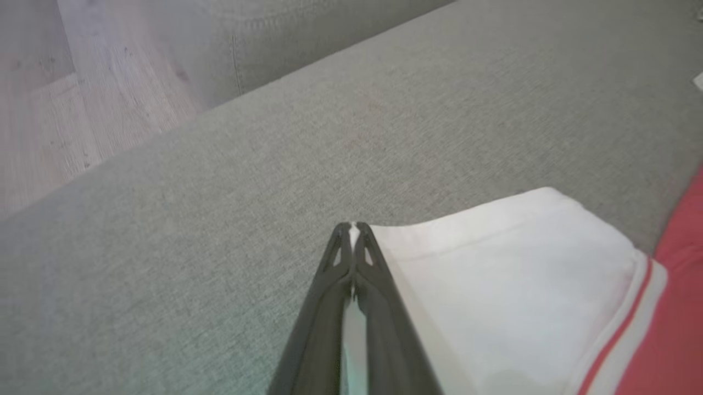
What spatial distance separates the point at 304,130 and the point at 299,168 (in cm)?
2.9

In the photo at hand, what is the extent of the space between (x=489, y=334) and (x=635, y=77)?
0.742 feet

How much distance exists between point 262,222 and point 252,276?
27 millimetres

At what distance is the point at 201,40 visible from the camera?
0.290m

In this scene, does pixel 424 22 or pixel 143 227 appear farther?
pixel 424 22

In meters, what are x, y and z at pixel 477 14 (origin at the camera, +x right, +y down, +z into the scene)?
(0.108, -0.168, 0.224)

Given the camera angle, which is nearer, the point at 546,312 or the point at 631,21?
the point at 546,312

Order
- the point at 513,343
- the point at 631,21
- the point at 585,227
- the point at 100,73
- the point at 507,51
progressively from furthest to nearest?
the point at 100,73
the point at 631,21
the point at 507,51
the point at 585,227
the point at 513,343

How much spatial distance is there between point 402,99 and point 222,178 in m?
0.121

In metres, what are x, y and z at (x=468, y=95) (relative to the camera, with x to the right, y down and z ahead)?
(0.076, -0.075, 0.174)

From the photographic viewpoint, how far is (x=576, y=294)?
0.111 metres

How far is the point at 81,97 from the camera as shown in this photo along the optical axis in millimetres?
639

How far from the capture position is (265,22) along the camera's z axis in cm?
27.4

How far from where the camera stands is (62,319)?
11.7 centimetres

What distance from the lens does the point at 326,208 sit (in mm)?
139

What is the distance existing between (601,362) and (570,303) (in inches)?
0.93

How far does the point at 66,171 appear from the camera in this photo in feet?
1.846

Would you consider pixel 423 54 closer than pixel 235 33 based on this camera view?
Yes

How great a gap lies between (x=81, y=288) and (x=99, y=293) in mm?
11

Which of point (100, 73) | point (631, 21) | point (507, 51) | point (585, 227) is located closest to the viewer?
point (585, 227)

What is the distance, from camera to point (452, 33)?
8.31 inches

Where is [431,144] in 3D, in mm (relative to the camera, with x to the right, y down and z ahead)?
(46, -38, 156)

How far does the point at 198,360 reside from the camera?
11.0cm
